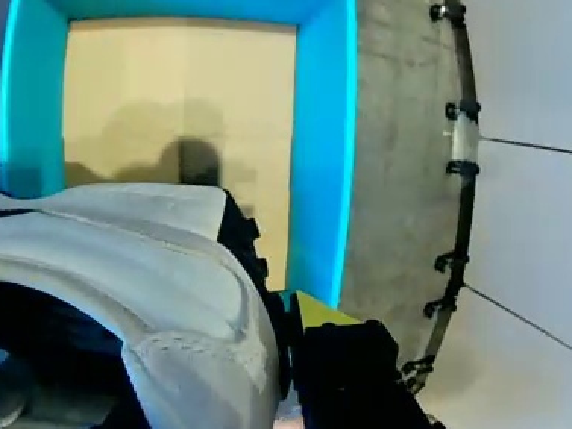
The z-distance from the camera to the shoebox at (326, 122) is 30 centimeters.
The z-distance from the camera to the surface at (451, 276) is 173 centimeters.
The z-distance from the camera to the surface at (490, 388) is 138 centimeters.
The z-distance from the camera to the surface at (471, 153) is 148 centimeters.
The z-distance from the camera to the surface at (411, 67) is 127 centimeters.
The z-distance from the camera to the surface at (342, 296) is 150 centimeters.
